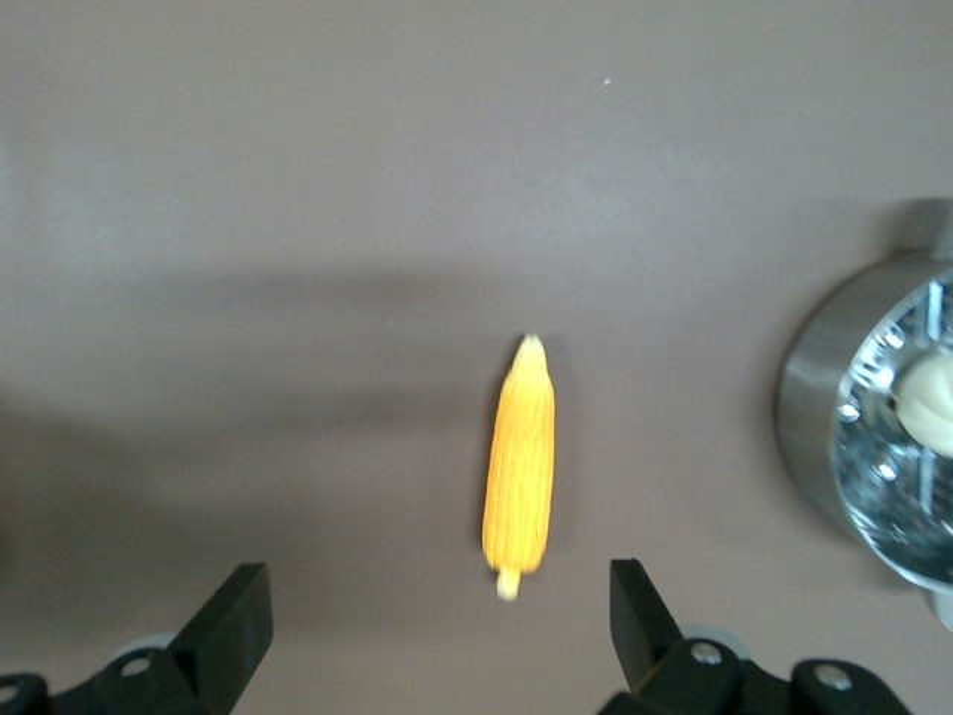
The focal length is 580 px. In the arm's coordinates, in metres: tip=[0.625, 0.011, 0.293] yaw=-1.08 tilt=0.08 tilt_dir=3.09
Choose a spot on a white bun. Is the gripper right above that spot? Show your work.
White bun: pixel (929, 402)
Going straight down, the gripper lands at: (477, 369)
Gap right in the picture ≈ 0.326 m
Gap up in the picture ≈ -0.022 m
Picture right, in the arm's axes = (cos(yaw), sin(yaw)) = (cos(-1.08), sin(-1.08)) = (0.471, -0.882)
Picture up, in the arm's axes = (-sin(yaw), cos(yaw)) = (0.882, 0.471)
Move = gap right · picture right + gap up · picture up = 0.326 · (0.471, -0.882) + (-0.022) · (0.882, 0.471) = (0.134, -0.298) m
New position = tip + move = (0.625, 0.011) + (0.134, -0.298) = (0.759, -0.287) m
Length of the move = √(0.134² + (-0.298)²) = 0.327 m
Lined up (within 0.02 m)? 0.327 ≥ 0.02, so no
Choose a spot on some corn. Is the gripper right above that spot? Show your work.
Corn: pixel (520, 468)
Going straight down, the gripper lands at: (477, 369)
Gap right in the picture ≈ 0.032 m
Gap up in the picture ≈ -0.066 m
Picture right, in the arm's axes = (cos(yaw), sin(yaw)) = (cos(-1.08), sin(-1.08)) = (0.471, -0.882)
Picture up, in the arm's axes = (-sin(yaw), cos(yaw)) = (0.882, 0.471)
Move = gap right · picture right + gap up · picture up = 0.032 · (0.471, -0.882) + (-0.066) · (0.882, 0.471) = (-0.043, -0.059) m
New position = tip + move = (0.625, 0.011) + (-0.043, -0.059) = (0.582, -0.048) m
Length of the move = √((-0.043)² + (-0.059)²) = 0.073 m
Lined up (within 0.02 m)? 0.073 ≥ 0.02, so no
